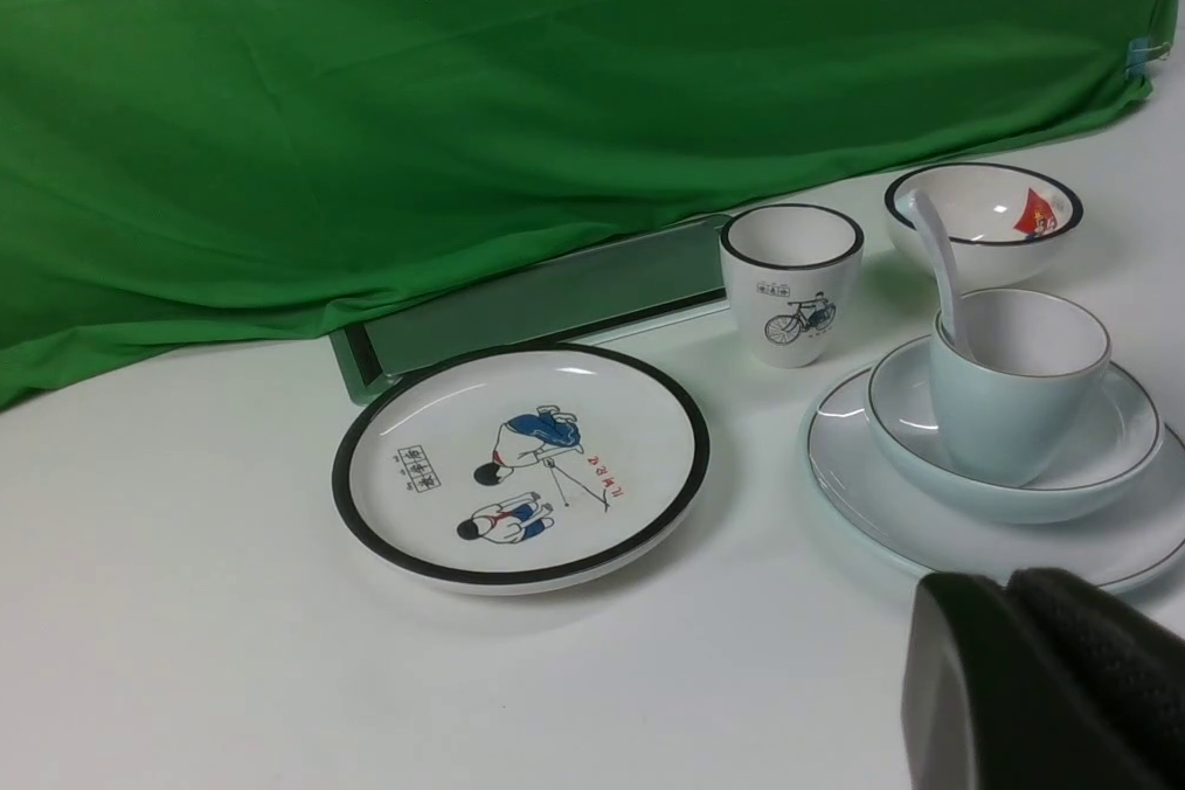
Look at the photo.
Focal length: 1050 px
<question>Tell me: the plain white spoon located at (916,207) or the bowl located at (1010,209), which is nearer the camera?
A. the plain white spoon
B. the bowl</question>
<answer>A</answer>
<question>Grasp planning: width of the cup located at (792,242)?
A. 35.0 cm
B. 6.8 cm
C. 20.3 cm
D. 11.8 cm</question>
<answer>B</answer>
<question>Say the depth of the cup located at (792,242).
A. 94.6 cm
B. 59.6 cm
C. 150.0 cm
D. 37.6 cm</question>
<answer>B</answer>
